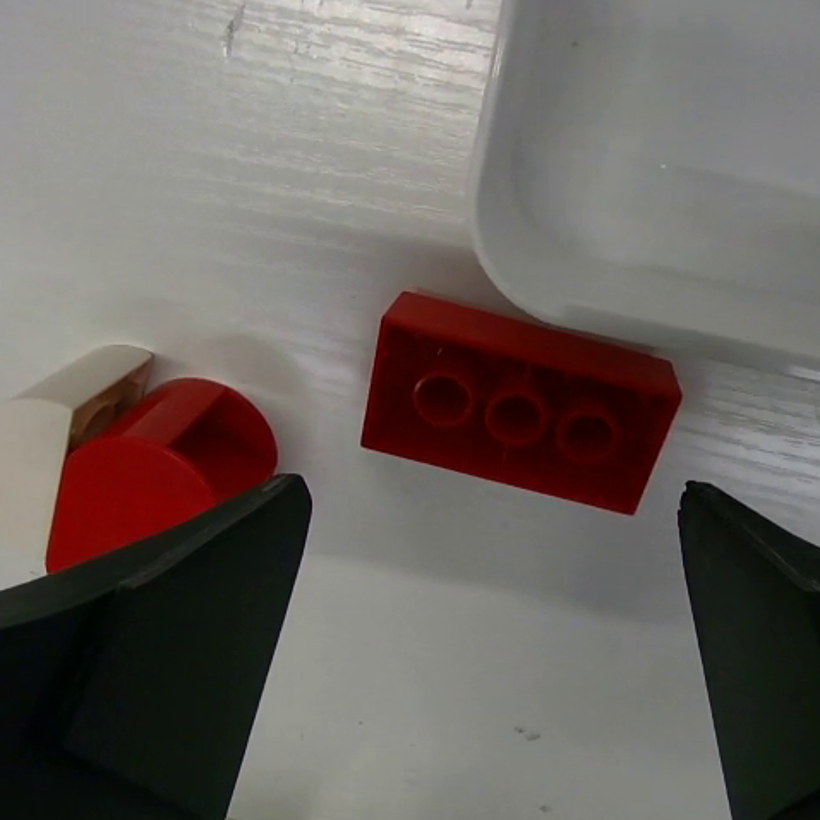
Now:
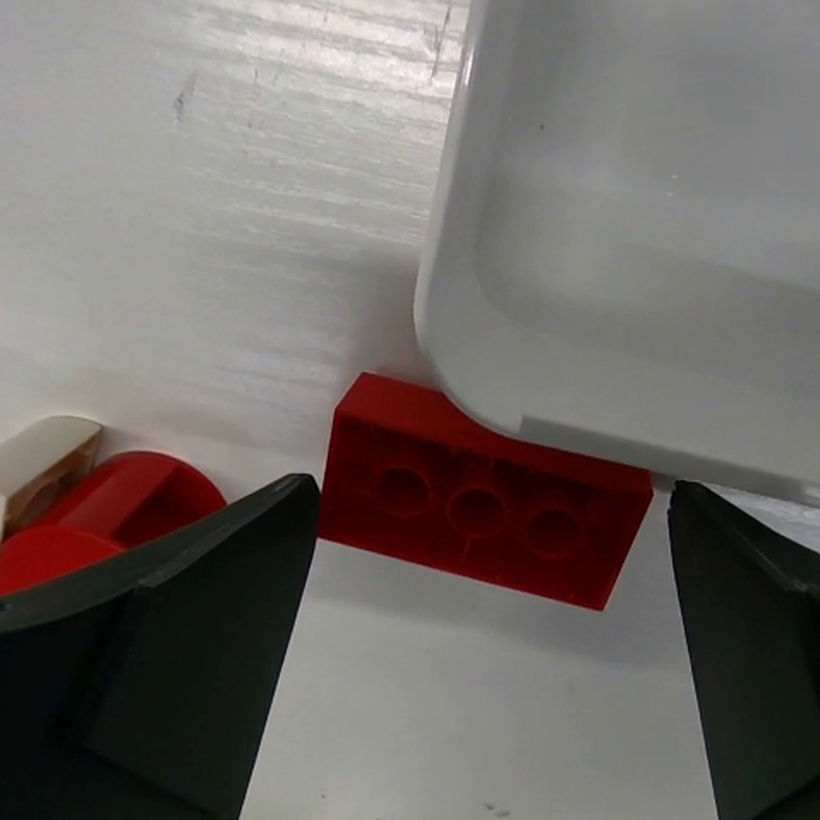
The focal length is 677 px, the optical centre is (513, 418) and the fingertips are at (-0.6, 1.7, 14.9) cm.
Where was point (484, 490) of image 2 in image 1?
[522, 396]
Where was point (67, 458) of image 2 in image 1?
[119, 384]
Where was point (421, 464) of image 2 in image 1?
[462, 372]
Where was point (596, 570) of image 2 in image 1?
[627, 472]
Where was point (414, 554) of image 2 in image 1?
[454, 463]
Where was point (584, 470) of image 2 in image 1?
[618, 373]
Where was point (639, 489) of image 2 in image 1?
[668, 392]
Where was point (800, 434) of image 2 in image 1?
[819, 335]
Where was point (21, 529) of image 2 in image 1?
[83, 443]
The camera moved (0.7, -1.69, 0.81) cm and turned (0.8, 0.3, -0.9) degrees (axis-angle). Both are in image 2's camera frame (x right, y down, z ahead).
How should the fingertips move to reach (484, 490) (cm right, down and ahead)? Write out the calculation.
Same point in image 1: (522, 396)
Lens distortion: small
Corrected for the turn = (522, 396) rotated by (-0.8, -0.3, 0.9) degrees = (519, 406)
Shift in y = 406 - 490 = -84 px
Pixels from centre = 406 - 418 = -12 px
Depth = (focal length × move down - pixels from centre × move ahead) / shift = (677 × (-1.69) - (-12) × 0.81) / (-84) = (-1144.13 - (-9.72)) / (-84) = -1134.41 / (-84) = 13.5 cm
Right of the camera = (x - centre x) × depth / focal length = (484 - 513) × 13.5 / 677 = -0.6 cm
Down from the camera = (y - centre y) × depth / focal length = (490 - 418) × 13.5 / 677 = 1.4 cm
From the fingertips = (right, down, depth) - fingertips = (-0.6, 1.4, 13.5) - (-0.6, 1.7, 14.9) = (0.0, -0.3, -1.4) cm
Between the fingers? maybe
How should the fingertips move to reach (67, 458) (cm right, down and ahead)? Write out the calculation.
Same point in image 1: (119, 384)
Lens distortion: small
Corrected for the turn = (119, 384) rotated by (-0.8, -0.3, 0.9) degrees = (115, 387)
Shift in y = 387 - 458 = -71 px
Pixels from centre = 387 - 418 = -31 px
Depth = (focal length × move down - pixels from centre × move ahead) / shift = (677 × (-1.69) - (-31) × 0.81) / (-71) = (-1144.13 - (-25.11)) / (-71) = -1119.02 / (-71) = 15.8 cm
Right of the camera = (x - centre x) × depth / focal length = (67 - 513) × 15.8 / 677 = -10.4 cm
Down from the camera = (y - centre y) × depth / focal length = (458 - 418) × 15.8 / 677 = 0.9 cm
From the fingertips = (right, down, depth) - fingertips = (-10.4, 0.9, 15.8) - (-0.6, 1.7, 14.9) = (-9.8, -0.8, 0.9) cm
Between the fingers? no
